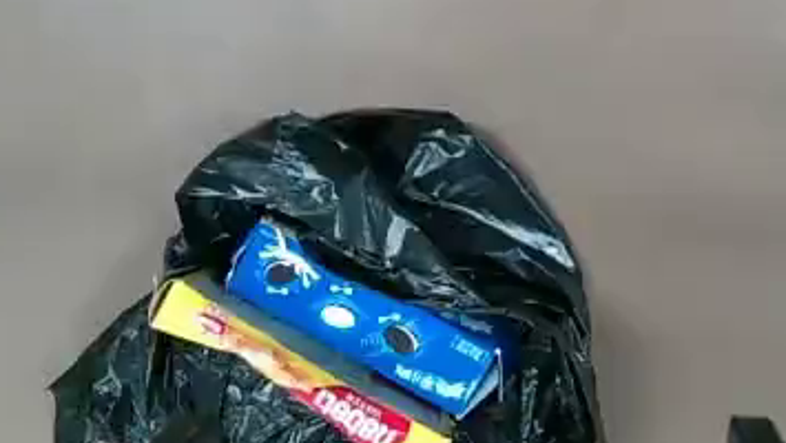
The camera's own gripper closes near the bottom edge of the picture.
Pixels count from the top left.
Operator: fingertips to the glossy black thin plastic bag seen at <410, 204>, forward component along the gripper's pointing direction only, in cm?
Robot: Around 37.7 cm to go.
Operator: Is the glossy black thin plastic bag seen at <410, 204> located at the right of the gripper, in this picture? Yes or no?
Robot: No
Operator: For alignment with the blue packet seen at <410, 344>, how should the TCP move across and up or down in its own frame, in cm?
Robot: Go 7.1 cm left and 12.2 cm down.
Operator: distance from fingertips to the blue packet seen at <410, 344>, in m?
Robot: Approximately 0.406 m.
